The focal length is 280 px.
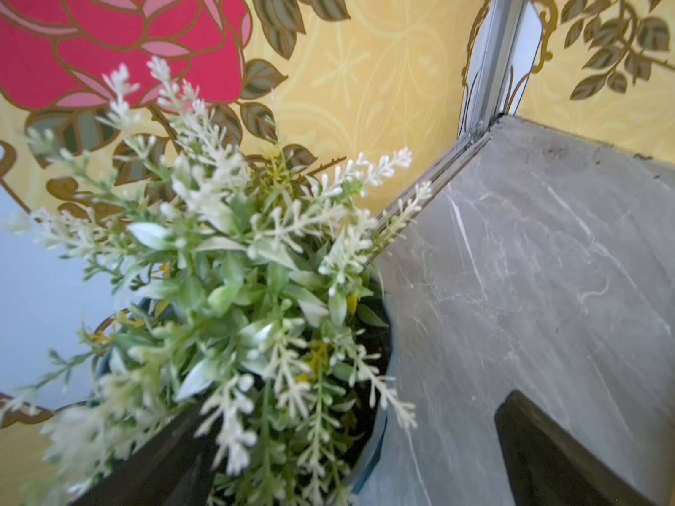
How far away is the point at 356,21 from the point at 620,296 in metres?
0.33

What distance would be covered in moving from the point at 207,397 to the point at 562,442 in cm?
9.6

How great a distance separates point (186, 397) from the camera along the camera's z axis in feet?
0.29

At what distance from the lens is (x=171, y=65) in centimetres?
17.2

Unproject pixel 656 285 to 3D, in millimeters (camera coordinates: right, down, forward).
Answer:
(293, 28, 239)

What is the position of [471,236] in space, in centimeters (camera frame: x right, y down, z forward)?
(15.0, -1.8, 30.5)

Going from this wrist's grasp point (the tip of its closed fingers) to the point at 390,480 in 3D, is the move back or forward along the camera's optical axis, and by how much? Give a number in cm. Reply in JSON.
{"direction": "forward", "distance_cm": 9.9}

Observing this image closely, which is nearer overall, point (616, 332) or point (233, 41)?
point (233, 41)

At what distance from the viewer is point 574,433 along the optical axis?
0.19m

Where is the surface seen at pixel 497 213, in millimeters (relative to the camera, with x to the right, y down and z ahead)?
(188, -44, 318)

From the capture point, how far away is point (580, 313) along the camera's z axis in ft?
0.78

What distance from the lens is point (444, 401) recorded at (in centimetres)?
21.7

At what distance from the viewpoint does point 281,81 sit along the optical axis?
0.21 m

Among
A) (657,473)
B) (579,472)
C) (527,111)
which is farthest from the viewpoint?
(527,111)

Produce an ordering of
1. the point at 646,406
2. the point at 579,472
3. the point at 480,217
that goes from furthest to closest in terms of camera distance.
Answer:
1. the point at 480,217
2. the point at 646,406
3. the point at 579,472

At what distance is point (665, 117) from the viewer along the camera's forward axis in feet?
1.04

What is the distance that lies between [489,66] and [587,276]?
318 mm

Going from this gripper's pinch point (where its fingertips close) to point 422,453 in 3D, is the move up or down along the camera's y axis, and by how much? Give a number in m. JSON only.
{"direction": "down", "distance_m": 0.085}

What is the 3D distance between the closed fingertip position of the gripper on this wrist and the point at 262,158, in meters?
0.20

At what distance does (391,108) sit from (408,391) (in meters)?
0.27

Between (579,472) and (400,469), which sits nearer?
(579,472)

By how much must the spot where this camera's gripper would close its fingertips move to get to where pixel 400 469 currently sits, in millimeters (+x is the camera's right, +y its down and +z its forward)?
(38, 93, 101)

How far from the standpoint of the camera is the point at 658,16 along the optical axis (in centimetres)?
28.0

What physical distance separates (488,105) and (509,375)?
1.320 feet

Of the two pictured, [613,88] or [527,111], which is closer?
[613,88]

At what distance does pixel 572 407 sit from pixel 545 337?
0.164 ft

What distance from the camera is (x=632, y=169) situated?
12.77 inches
